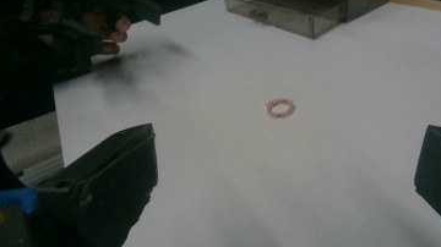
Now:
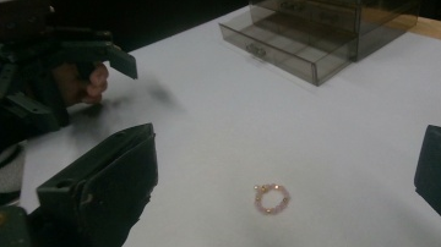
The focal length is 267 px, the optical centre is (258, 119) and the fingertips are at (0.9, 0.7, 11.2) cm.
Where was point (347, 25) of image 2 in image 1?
out of view
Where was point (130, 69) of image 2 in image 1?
[154, 14]
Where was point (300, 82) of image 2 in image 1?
[298, 37]
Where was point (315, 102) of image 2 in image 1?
[312, 50]
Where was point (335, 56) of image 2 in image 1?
[327, 18]
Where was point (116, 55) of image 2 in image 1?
[142, 2]
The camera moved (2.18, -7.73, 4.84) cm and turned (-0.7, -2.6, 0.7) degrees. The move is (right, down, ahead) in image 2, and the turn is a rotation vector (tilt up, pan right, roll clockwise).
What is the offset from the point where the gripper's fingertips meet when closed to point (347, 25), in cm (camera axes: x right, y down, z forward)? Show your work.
In image 1: out of view, so can't triangulate
Estimated depth ≈ 32.3 cm
Right of the camera ≈ 10.9 cm
Down from the camera ≈ -11.5 cm
From the fingertips = (right, down, depth) − fingertips = (10.9, -11.5, 32.3) − (0.9, 0.7, 11.2) = (10.0, -12.2, 21.1) cm
Between the fingers? no
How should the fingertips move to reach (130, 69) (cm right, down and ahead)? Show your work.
In image 1: (154, 14)
Lens distortion: small
With the camera's turn undone = (154, 14) rotated by (0.7, 2.6, -0.7) degrees = (166, 13)
Shift in y = 13 − 69 = -56 px
Pixels from centre = 13 − 119 = -106 px
Depth = (focal length × move down − pixels from centre × move ahead) / shift = (267 × (-7.73) − (-106) × 4.84) / (-56) = (-2063.91 − (-513.04)) / (-56) = -1550.87 / (-56) = 27.7 cm
Right of the camera = (x − centre x) × depth / focal length = (130 − 258) × 27.7 / 267 = -13.3 cm
Down from the camera = (y − centre y) × depth / focal length = (69 − 119) × 27.7 / 267 = -5.2 cm
From the fingertips = (right, down, depth) − fingertips = (-13.3, -5.2, 27.7) − (0.9, 0.7, 11.2) = (-14.2, -5.9, 16.5) cm
Between the fingers? no
